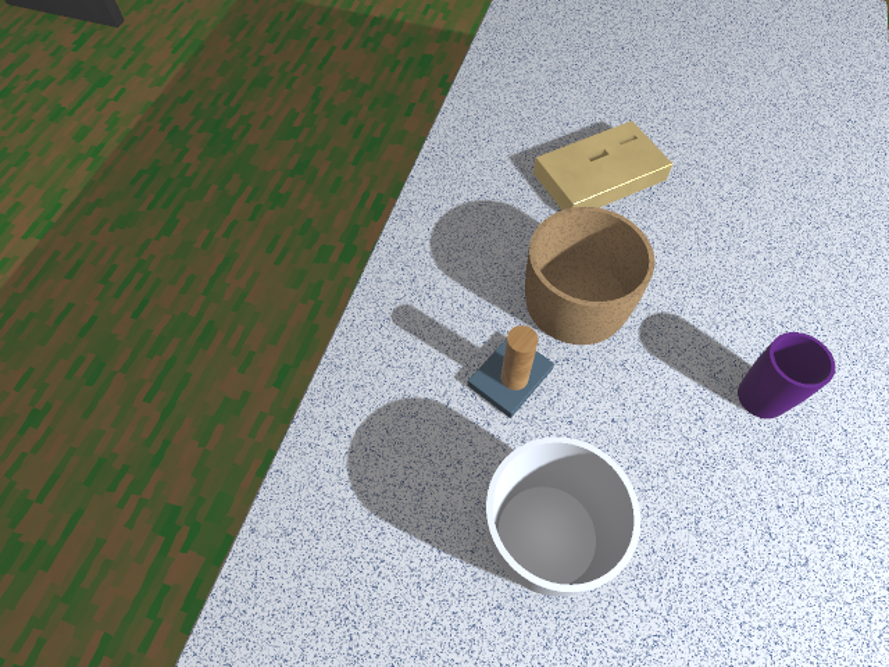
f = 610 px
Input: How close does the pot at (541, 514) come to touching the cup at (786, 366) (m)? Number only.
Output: 0.155
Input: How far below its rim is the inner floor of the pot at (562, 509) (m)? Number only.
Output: 0.079
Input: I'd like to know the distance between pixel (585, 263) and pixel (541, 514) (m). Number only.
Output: 0.250
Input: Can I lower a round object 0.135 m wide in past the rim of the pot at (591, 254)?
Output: no
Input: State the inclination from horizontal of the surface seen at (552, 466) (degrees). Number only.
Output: 83
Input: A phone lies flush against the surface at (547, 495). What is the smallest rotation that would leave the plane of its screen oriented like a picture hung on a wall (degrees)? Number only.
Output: 89
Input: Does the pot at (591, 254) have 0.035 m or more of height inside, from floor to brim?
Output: yes
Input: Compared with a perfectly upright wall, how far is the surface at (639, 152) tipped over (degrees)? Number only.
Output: 90
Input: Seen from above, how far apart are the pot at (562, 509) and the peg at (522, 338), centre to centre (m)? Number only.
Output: 0.133
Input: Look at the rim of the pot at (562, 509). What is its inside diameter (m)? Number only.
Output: 0.092
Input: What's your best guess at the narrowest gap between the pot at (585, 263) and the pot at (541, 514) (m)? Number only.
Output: 0.120
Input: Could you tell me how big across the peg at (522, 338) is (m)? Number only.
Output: 0.024
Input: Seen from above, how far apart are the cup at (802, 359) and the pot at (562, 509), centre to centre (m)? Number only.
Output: 0.229
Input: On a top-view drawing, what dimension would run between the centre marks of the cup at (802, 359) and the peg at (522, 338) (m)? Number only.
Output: 0.215
